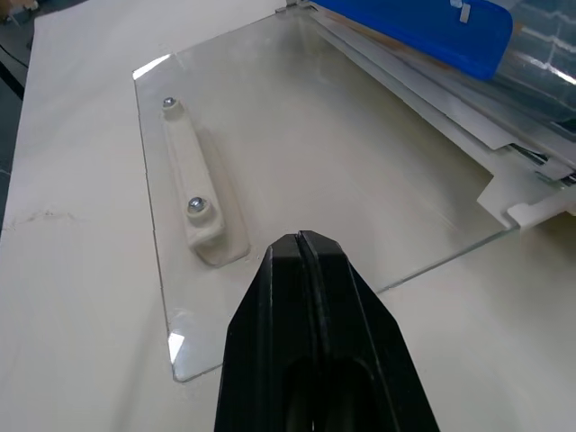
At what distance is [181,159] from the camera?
0.637 feet

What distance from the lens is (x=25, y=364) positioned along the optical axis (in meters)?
0.168

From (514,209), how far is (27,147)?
36.1 centimetres

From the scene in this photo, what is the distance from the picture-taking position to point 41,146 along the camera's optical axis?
1.009ft

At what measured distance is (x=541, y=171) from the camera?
122 mm

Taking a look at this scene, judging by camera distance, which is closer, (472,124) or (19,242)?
(472,124)

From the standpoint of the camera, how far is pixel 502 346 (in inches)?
4.86

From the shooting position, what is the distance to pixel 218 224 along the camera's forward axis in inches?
6.31

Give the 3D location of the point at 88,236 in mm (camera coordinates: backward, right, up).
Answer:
(-219, -119, -13)

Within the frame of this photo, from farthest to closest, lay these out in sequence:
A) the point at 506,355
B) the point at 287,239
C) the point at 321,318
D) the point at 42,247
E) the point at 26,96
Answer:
the point at 26,96
the point at 42,247
the point at 506,355
the point at 287,239
the point at 321,318

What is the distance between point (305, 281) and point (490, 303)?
0.097 m

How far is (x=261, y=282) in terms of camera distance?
0.241 ft

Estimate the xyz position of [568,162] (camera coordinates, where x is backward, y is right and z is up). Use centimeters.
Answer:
(-11.4, 9.3, 1.7)

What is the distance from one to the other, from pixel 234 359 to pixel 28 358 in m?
0.164

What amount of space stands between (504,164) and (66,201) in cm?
26.2

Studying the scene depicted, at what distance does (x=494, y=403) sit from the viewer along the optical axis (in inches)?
4.48

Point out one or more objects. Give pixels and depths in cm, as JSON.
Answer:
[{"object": "white bar handle", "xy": [201, 202], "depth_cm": 16.1}]

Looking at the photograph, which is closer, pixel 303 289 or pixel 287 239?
pixel 303 289
